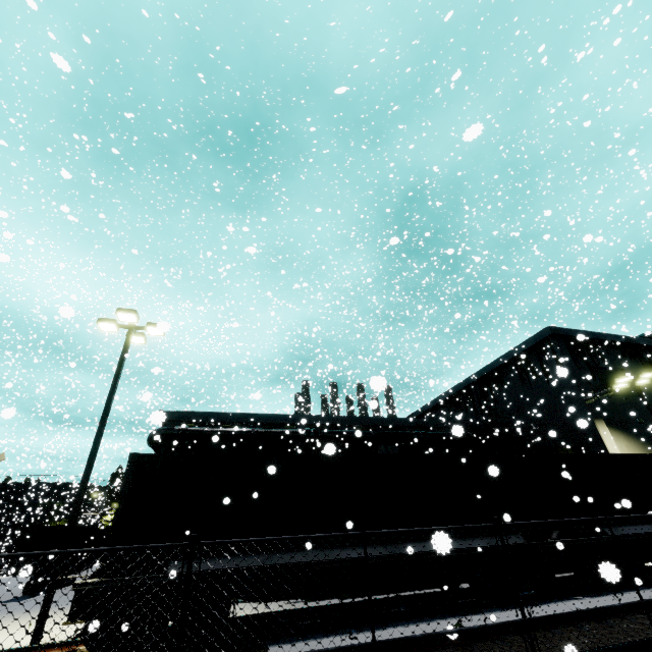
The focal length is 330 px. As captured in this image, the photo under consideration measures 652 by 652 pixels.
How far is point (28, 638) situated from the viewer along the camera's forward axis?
9.22m

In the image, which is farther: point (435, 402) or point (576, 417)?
point (435, 402)

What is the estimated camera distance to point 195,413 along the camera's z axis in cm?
2548

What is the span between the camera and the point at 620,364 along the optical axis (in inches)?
1132

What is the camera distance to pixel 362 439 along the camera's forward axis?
90.2 ft

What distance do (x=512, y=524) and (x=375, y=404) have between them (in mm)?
2547

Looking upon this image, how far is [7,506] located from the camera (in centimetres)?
5347

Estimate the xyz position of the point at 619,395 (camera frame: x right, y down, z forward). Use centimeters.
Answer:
(2393, 568, 2655)

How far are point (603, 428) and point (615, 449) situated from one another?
4.85ft

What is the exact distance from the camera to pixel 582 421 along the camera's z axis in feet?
13.5

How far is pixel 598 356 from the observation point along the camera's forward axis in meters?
28.5

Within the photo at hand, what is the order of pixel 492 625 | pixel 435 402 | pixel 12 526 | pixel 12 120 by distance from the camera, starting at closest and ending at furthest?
pixel 492 625, pixel 12 120, pixel 435 402, pixel 12 526

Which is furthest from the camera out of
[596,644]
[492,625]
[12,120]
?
[12,120]

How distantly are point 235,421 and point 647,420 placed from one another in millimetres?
32748

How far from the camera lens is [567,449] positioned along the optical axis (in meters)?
24.4

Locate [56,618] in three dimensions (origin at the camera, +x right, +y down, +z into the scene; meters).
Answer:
(-9.55, 10.38, 11.55)

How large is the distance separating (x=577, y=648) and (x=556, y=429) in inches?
996

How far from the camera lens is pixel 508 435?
1232 inches

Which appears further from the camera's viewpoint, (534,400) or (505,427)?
(505,427)

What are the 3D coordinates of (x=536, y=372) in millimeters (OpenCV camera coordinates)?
(18795, 4141, 29125)

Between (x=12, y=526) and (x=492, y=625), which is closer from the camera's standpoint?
(x=492, y=625)

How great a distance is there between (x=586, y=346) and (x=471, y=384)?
432 inches

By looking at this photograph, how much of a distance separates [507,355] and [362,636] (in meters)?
29.0
